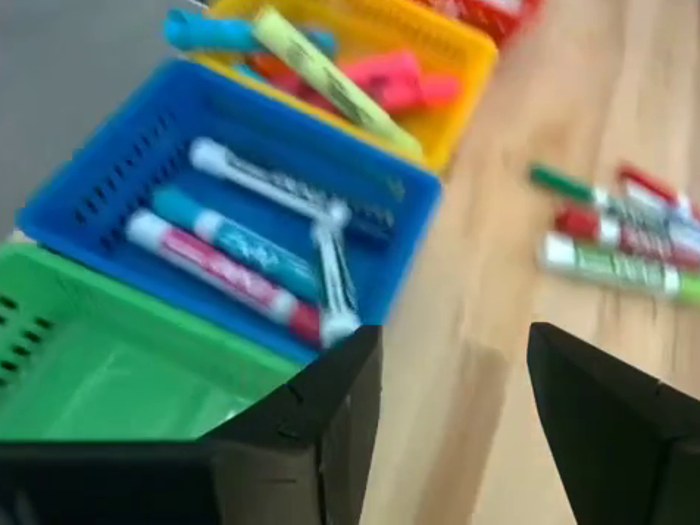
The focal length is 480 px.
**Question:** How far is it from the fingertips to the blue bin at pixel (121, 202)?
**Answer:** 20.7 centimetres away.

